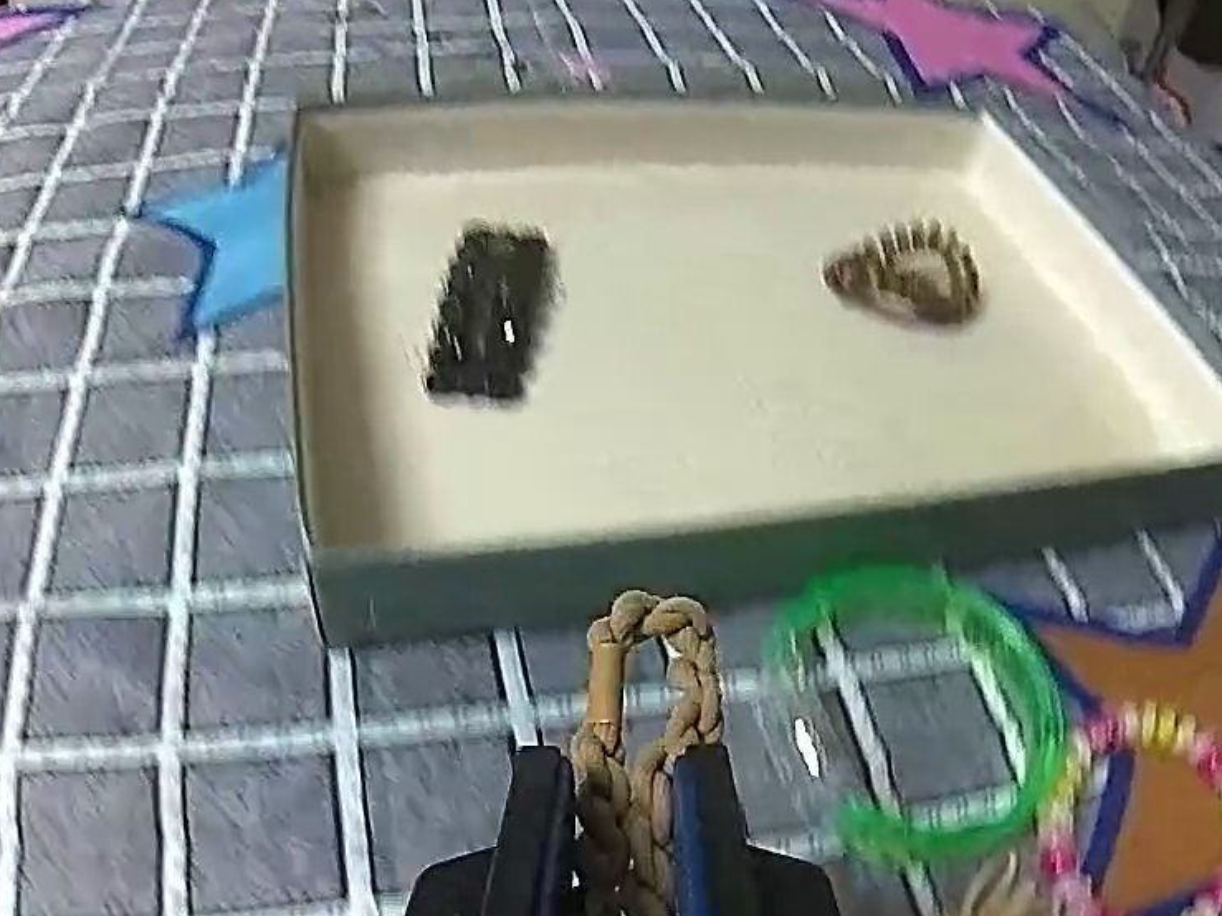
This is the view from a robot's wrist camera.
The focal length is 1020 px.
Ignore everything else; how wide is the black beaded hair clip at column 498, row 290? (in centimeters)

3.1

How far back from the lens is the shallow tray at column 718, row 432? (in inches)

11.3

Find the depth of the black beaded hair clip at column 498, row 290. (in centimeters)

30.6

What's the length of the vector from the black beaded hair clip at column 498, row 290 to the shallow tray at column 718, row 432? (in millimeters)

81

